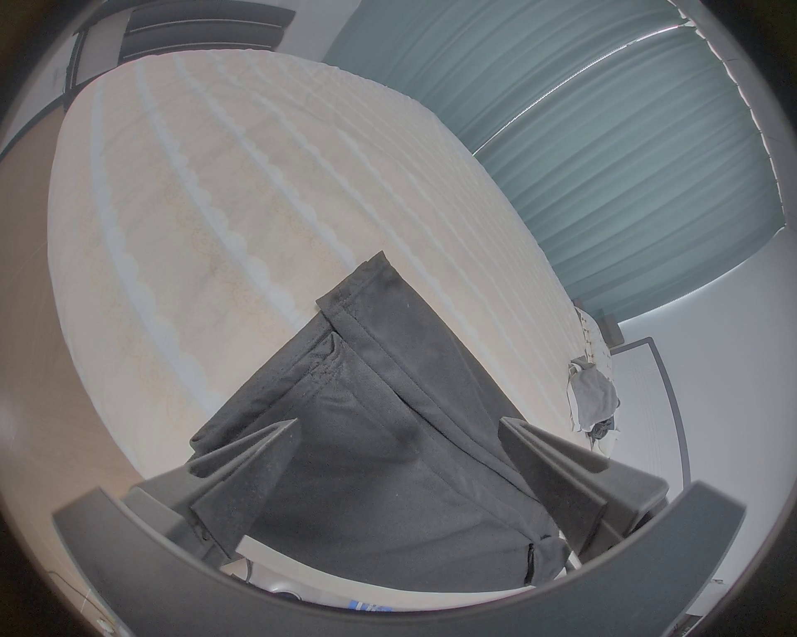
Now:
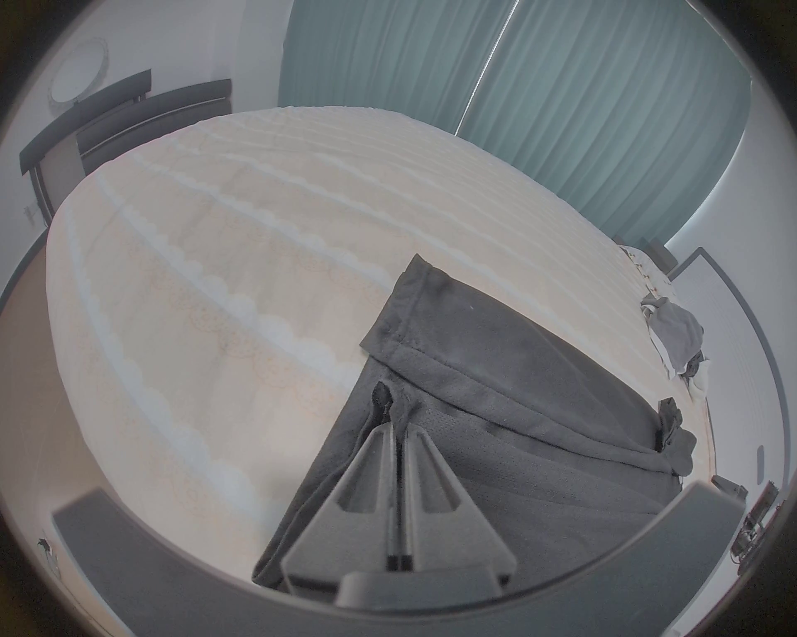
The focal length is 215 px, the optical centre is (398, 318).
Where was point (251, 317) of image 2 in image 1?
[241, 254]
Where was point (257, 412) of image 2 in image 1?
[226, 325]
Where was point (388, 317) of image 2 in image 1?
[342, 289]
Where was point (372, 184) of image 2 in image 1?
[373, 177]
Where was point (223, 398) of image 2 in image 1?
[203, 308]
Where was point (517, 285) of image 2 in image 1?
[455, 303]
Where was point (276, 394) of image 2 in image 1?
[244, 316]
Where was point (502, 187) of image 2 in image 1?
[487, 219]
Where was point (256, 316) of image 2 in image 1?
[245, 254]
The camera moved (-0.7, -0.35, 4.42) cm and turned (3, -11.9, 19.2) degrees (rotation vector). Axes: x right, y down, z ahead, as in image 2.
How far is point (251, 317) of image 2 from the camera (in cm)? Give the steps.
Same point in image 1: (241, 254)
Lens distortion: too large to triangulate
Depth by eye ≈ 11.3 cm
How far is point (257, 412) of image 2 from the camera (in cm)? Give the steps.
Same point in image 1: (226, 325)
Lens distortion: too large to triangulate
Depth by eye ≈ 8.8 cm
